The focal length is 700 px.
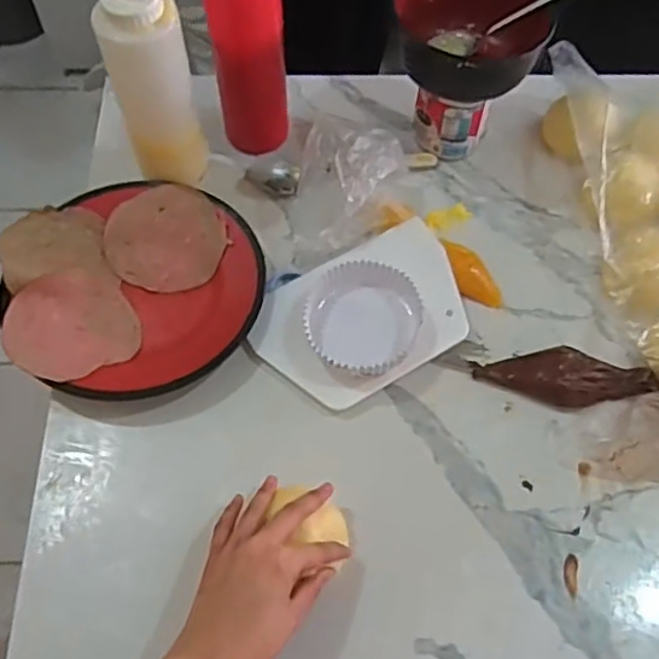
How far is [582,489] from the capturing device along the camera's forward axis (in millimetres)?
554

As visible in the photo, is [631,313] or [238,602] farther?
[631,313]

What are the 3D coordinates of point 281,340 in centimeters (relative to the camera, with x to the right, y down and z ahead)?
(-4.0, 1.0, 60.7)

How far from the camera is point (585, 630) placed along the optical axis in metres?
0.506

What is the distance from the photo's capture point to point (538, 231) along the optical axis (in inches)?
26.38

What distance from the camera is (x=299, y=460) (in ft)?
1.876

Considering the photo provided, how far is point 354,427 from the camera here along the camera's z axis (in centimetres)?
57.9

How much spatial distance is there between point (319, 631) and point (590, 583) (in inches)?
8.04

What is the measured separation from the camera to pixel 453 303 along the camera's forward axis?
0.610m

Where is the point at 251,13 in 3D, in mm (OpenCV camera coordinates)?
(-65, -265, 589)

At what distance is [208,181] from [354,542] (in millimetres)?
371

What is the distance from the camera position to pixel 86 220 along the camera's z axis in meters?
0.650

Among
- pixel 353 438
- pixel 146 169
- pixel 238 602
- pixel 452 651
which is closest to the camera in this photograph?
pixel 238 602

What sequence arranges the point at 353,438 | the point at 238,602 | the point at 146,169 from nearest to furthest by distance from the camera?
the point at 238,602
the point at 353,438
the point at 146,169

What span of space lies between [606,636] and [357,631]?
0.179 m

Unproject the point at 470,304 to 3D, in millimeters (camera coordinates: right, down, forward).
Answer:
(128, -23, 633)

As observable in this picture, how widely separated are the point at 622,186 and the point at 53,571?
574mm

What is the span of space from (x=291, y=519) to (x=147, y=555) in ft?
0.425

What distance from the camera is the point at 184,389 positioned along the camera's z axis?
1.943 feet

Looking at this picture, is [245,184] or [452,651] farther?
[245,184]

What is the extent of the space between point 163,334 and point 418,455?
9.46 inches

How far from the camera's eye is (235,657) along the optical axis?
1.396ft

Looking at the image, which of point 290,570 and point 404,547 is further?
point 404,547
